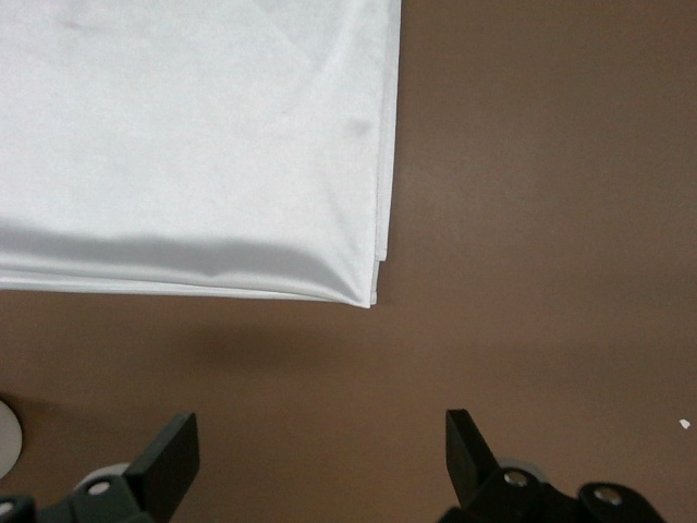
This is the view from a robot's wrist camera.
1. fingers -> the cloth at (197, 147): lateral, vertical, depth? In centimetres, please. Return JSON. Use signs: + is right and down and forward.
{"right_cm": -11.3, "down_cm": -13.3, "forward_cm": 19.8}
